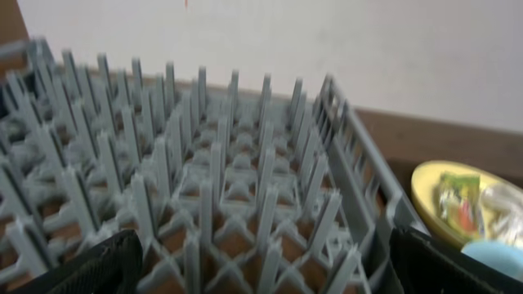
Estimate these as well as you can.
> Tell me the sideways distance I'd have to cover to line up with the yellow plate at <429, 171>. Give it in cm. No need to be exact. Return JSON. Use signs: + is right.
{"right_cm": 25}
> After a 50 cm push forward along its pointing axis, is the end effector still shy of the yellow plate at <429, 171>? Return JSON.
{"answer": false}
